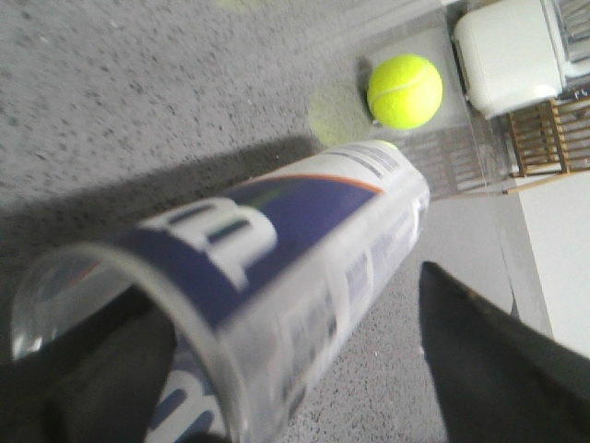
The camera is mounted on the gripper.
Question: How far does pixel column 13, row 20 lie from the point of view of this shot?
(a) 0.152 m (b) 0.275 m
Answer: a

Question: What's the distance to pixel column 373, row 322 from the camera position?
(a) 0.331 m (b) 0.089 m (c) 0.172 m
Answer: a

Question: Can you tell if pixel column 125, row 259 is closer to the camera than pixel column 160, row 60?
(a) Yes (b) No
Answer: a

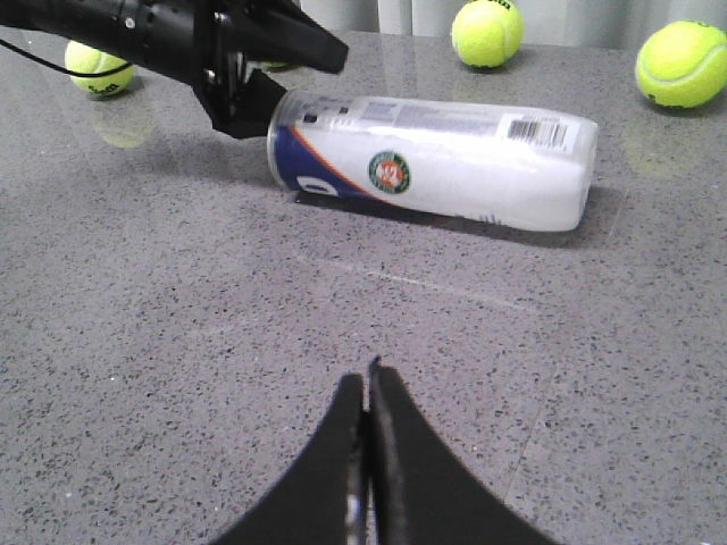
Question: How far does pixel column 485, row 191 lie from the point of view of this shot?
(a) 0.120 m (b) 0.201 m (c) 0.334 m
Answer: c

Question: What's the distance to pixel column 708, row 441 from the camera position?
(a) 0.164 m (b) 0.245 m (c) 0.110 m (d) 0.074 m
Answer: b

Question: Can you tell if pixel column 422, row 223 is closer to the camera than pixel column 404, row 340?
(a) Yes (b) No
Answer: b

